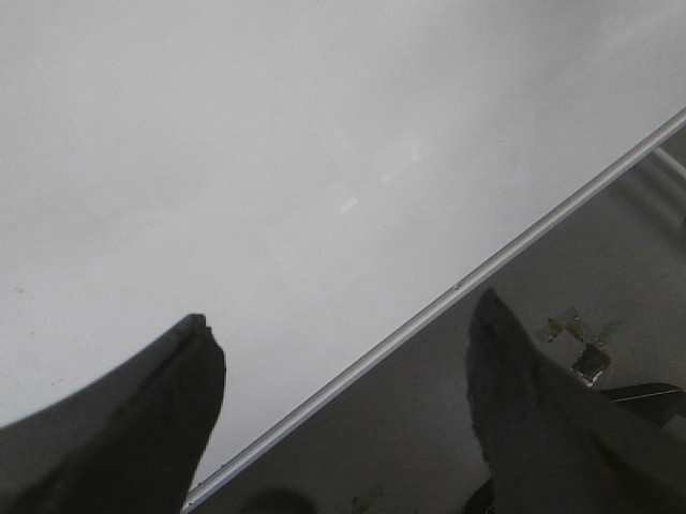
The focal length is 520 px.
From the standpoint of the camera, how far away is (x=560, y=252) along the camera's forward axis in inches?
46.08

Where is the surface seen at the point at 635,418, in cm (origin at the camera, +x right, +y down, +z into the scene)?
(4.3, 2.7, 7.8)

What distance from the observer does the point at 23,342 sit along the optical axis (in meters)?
0.313

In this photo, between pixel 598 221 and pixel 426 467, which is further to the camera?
pixel 598 221

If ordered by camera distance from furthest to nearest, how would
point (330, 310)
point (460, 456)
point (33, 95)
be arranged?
point (460, 456) → point (330, 310) → point (33, 95)

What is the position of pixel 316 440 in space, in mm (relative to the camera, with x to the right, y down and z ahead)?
(-57, 432, 1099)

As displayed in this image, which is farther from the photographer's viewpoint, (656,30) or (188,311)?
(656,30)

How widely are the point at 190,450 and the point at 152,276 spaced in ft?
0.813

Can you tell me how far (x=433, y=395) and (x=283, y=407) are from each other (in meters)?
0.736

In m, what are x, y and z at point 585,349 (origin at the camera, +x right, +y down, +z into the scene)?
(0.501, 0.241, 1.096)

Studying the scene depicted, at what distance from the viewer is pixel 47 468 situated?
64 millimetres

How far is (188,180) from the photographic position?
12.38 inches

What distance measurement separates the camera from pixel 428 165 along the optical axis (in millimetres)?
388

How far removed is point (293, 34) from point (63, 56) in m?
0.120

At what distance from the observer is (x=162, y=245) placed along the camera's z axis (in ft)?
1.067

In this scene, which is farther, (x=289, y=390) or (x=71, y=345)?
(x=289, y=390)

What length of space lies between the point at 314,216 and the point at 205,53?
128 millimetres

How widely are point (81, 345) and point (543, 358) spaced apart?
312 millimetres

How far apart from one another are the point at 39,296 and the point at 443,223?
0.283 meters

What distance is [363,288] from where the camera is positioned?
1.356 feet

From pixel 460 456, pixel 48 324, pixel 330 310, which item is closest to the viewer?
pixel 48 324

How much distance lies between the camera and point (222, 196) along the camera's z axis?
328 mm

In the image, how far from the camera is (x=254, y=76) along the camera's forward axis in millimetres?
305
